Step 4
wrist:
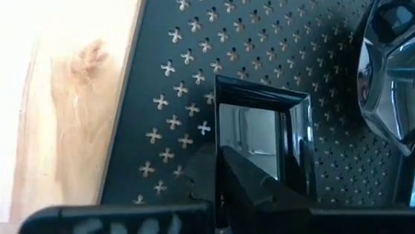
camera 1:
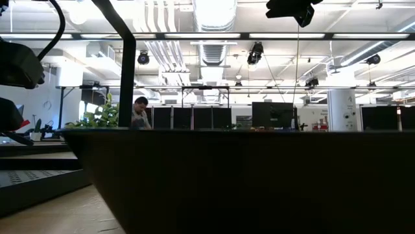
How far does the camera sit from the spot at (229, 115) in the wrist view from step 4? About 12.6 cm from the camera.
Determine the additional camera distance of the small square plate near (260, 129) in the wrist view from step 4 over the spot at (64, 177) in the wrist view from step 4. I'd say 3.9 cm.
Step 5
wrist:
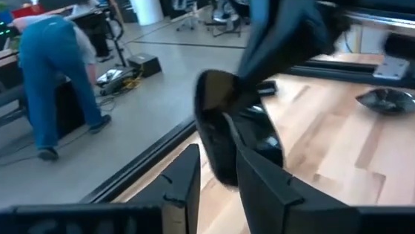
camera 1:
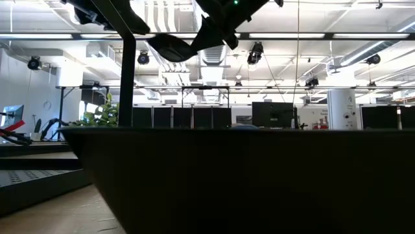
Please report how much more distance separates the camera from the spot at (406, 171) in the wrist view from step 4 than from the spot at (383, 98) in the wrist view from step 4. Around 5.6 cm deeper.
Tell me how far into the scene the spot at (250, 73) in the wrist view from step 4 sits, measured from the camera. The spot at (250, 73) in the wrist view from step 4 sits about 13.1 cm away.
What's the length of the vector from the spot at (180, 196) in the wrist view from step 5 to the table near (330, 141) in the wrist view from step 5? Close to 45.9 cm.
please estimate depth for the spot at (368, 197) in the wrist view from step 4 About 19.1 cm from the camera.
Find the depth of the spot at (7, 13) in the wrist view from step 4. Looks like 8.2 cm.
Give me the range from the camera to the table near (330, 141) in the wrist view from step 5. It's roughly 45.5 cm from the lens.
